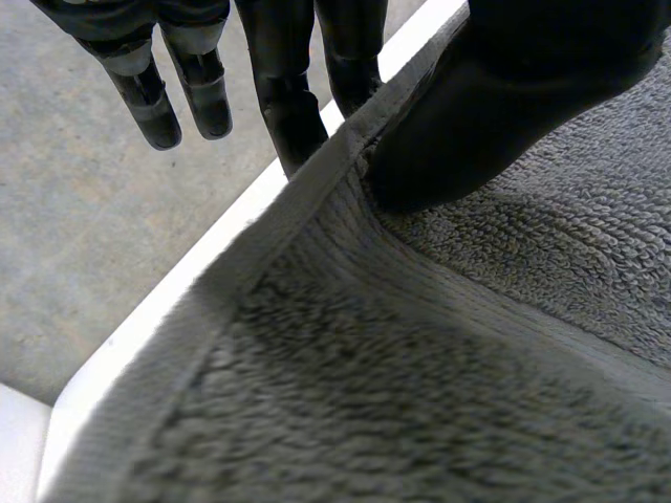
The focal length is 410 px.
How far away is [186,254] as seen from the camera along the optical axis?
2.014ft

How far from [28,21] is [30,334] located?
38.7 cm

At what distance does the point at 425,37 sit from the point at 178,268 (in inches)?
19.84

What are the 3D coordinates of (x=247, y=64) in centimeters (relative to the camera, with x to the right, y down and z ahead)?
(-13.1, -28.3, 60.7)

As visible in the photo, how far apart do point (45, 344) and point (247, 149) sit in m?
0.391

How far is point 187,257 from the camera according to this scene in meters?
0.604

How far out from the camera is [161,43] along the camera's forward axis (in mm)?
548

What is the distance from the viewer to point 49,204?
1.712 ft

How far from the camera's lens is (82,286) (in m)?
0.558

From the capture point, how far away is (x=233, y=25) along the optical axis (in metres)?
0.587

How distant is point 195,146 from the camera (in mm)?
595

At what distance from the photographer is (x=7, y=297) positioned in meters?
0.520

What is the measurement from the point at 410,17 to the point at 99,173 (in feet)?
1.888

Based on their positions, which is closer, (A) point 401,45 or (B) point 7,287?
(B) point 7,287

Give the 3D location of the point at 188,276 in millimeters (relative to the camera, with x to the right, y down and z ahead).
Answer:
(-200, 29, 555)

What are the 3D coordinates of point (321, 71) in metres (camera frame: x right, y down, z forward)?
(-0.025, -0.298, 0.666)

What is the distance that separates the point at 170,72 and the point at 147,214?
197 mm

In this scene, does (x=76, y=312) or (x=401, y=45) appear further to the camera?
(x=401, y=45)

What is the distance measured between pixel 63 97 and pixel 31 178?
108 millimetres

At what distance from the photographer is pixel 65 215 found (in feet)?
1.746
